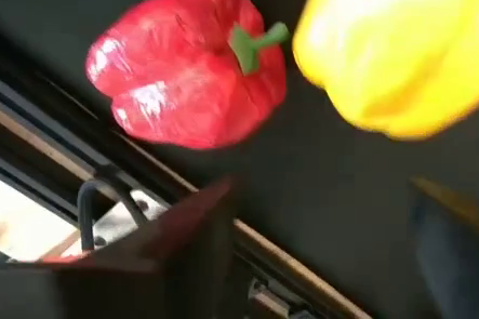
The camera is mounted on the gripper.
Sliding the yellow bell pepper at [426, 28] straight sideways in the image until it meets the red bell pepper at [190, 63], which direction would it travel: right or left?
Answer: Left
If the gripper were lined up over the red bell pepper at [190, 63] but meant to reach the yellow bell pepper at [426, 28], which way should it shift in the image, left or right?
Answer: Right
